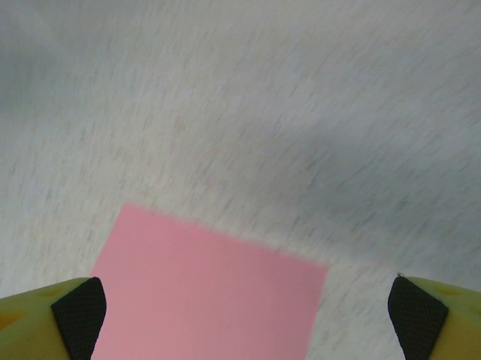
### For alignment with the pink paper sheet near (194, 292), is a rightward move of the end effector required? Write 1 for yes and 0 for no.
0

### How far does the TCP still need to travel forward to reach the level of the pink paper sheet?
11.1 centimeters

### Using the camera on the wrist, should the hand be nudged up or down to point right at the pink paper sheet?
Down

